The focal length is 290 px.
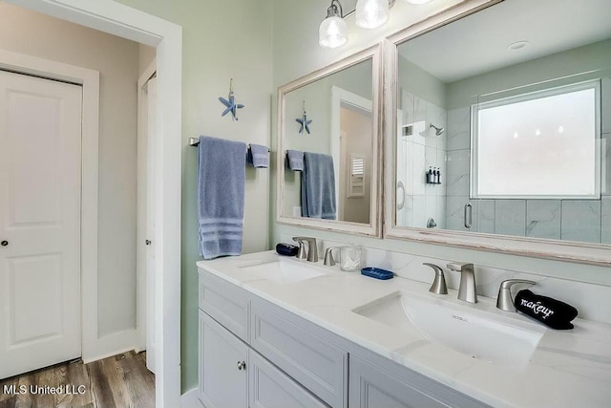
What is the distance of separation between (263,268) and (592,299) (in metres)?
1.26

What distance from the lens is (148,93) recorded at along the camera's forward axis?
6.70 feet

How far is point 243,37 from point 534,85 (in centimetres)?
155

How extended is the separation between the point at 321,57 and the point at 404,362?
4.91 feet

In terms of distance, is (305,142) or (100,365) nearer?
(305,142)

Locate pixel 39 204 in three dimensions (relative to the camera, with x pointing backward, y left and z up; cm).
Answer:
(-193, 179, -1)

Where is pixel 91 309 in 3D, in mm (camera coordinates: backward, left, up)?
(-2080, 1551, -760)

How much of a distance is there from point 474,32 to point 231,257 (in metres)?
1.49

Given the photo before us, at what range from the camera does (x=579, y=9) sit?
0.84m

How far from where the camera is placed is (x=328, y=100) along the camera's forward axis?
5.11ft

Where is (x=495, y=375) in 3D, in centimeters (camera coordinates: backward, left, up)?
(-55, -36, -33)

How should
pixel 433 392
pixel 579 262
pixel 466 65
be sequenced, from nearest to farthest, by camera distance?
pixel 433 392 < pixel 579 262 < pixel 466 65

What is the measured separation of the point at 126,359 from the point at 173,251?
1.27m

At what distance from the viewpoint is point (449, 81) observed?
1118 mm

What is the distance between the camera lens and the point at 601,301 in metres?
0.79

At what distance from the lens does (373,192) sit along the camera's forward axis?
51.2 inches

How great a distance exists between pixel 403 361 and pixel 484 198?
0.68 m

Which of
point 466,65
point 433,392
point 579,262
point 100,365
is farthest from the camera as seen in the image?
point 100,365

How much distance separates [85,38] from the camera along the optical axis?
6.70 ft

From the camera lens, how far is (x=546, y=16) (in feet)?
2.94

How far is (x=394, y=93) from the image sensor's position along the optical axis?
1.24 meters

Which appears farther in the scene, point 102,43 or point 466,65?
point 102,43

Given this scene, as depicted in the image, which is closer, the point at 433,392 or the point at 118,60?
the point at 433,392
